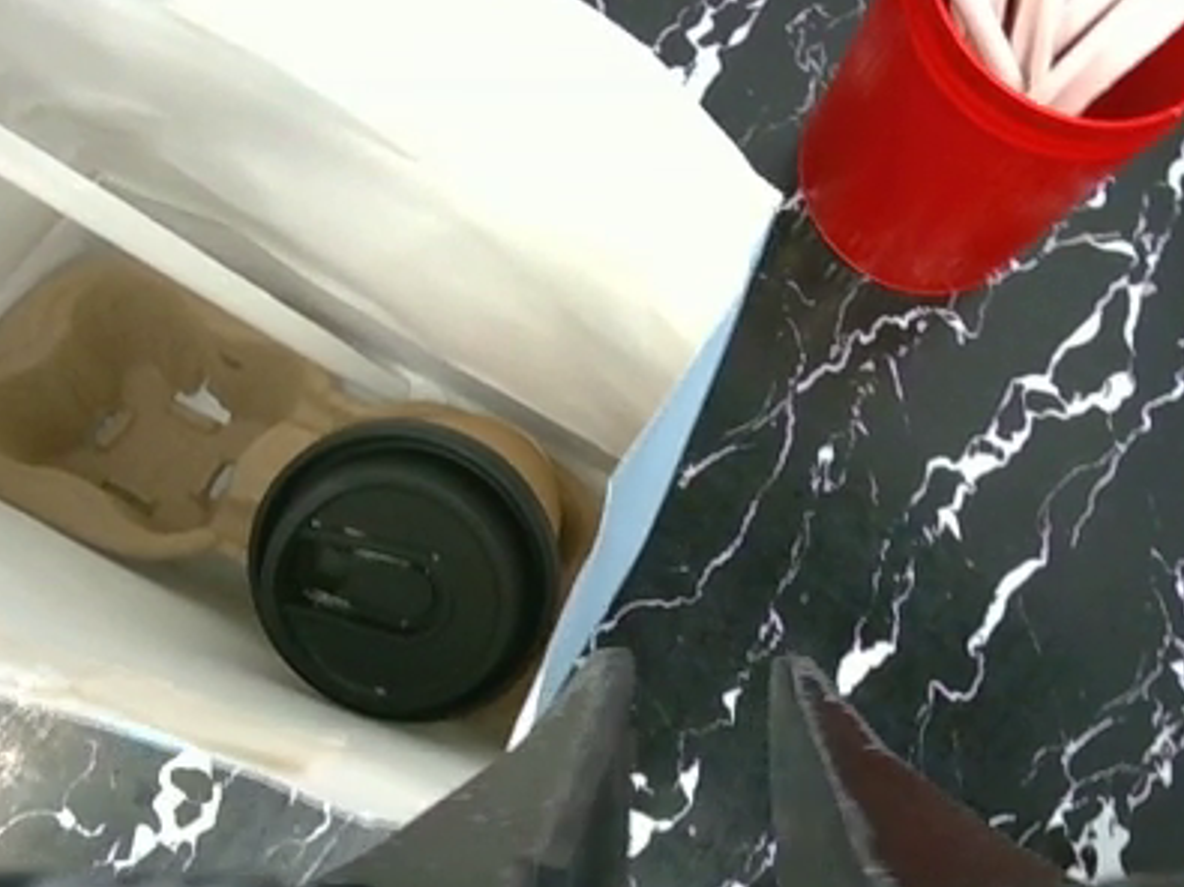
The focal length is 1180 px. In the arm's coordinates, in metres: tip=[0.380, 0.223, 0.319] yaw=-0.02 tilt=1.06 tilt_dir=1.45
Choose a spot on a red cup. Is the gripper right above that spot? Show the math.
Red cup: pixel (936, 169)
Going straight down, the gripper lands at: (578, 722)
Offset right in the image ≈ 0.112 m
Offset up in the image ≈ 0.180 m
Image right, in the arm's axes = (cos(yaw), sin(yaw)) = (cos(-0.02), sin(-0.02)) = (1.000, -0.020)
Image up, in the arm's axes = (-sin(yaw), cos(yaw)) = (0.020, 1.000)
Move = offset right · image right + offset up · image up = 0.112 · (1.000, -0.020) + 0.180 · (0.020, 1.000) = (0.116, 0.178) m
New position = tip + move = (0.380, 0.223) + (0.116, 0.178) = (0.496, 0.401) m
Distance to move = √(0.116² + 0.178²) = 0.212 m
Lined up (within 0.02 m)? 0.212 ≥ 0.02, so no
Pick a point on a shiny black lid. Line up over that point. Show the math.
Shiny black lid: pixel (406, 564)
Going straight down, the gripper lands at: (578, 722)
Offset right in the image ≈ -0.054 m
Offset up in the image ≈ 0.040 m
Image right, in the arm's axes = (cos(yaw), sin(yaw)) = (cos(-0.02), sin(-0.02)) = (1.000, -0.020)
Image up, in the arm's axes = (-sin(yaw), cos(yaw)) = (0.020, 1.000)
Move = offset right · image right + offset up · image up = -0.054 · (1.000, -0.020) + 0.040 · (0.020, 1.000) = (-0.053, 0.041) m
New position = tip + move = (0.380, 0.223) + (-0.053, 0.041) = (0.327, 0.264) m
Distance to move = √((-0.053)² + 0.041²) = 0.067 m
Lined up before the move (within 0.02 m)? 0.067 ≥ 0.02, so no
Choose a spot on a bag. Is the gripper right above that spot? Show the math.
Bag: pixel (298, 94)
Going straight down, the gripper lands at: (578, 722)
Offset right in the image ≈ -0.078 m
Offset up in the image ≈ 0.146 m
Image right, in the arm's axes = (cos(yaw), sin(yaw)) = (cos(-0.02), sin(-0.02)) = (1.000, -0.020)
Image up, in the arm's axes = (-sin(yaw), cos(yaw)) = (0.020, 1.000)
Move = offset right · image right + offset up · image up = -0.078 · (1.000, -0.020) + 0.146 · (0.020, 1.000) = (-0.075, 0.148) m
New position = tip + move = (0.380, 0.223) + (-0.075, 0.148) = (0.305, 0.371) m
Distance to move = √((-0.075)² + 0.148²) = 0.166 m
Lined up (within 0.02 m)? 0.166 ≥ 0.02, so no
